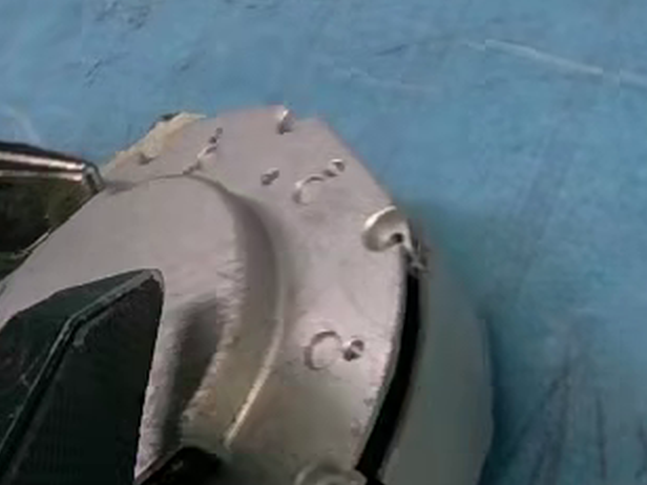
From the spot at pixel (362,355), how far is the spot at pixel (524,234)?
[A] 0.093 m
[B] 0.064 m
[B] 0.064 m

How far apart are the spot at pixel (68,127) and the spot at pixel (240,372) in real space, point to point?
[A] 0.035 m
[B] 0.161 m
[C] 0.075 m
[B] 0.161 m

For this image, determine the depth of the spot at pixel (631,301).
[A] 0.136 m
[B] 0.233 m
[A] 0.136 m

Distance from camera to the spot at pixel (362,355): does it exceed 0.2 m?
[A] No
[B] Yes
[A] No

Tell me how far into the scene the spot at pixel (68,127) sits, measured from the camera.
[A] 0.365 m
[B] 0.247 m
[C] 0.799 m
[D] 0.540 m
[B] 0.247 m

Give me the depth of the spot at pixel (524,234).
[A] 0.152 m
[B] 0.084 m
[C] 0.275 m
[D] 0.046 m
[A] 0.152 m

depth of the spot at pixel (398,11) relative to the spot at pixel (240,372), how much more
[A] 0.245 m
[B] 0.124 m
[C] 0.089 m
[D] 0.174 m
[C] 0.089 m

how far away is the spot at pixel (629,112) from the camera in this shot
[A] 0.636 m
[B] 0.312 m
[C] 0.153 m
[C] 0.153 m

